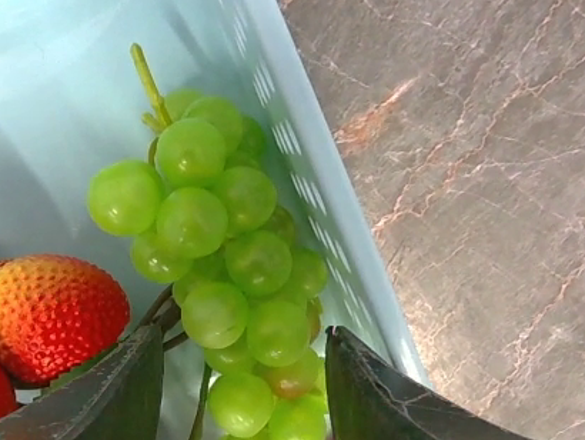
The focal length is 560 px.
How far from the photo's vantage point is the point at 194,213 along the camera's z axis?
0.484 ft

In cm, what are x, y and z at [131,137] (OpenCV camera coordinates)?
(-5.6, -2.9, 19.4)

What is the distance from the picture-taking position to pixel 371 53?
0.194 metres

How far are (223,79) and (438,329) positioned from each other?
119 mm

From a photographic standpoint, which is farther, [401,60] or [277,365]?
[401,60]

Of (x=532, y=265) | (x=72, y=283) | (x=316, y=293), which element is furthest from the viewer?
(x=532, y=265)

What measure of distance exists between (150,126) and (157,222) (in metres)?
0.050

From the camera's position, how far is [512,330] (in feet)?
0.690

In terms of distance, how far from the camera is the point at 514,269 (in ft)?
0.679

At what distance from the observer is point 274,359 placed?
0.156 meters

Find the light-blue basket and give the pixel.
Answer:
(6, 112)

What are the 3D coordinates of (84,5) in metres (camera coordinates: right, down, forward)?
(-0.070, -0.072, 0.187)

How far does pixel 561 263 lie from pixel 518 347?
0.035 meters

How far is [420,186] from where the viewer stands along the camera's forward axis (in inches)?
7.91

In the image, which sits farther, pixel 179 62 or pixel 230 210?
pixel 179 62

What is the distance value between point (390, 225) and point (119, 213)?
9.7 centimetres

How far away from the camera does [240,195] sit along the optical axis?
0.156m

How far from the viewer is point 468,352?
21.1 cm
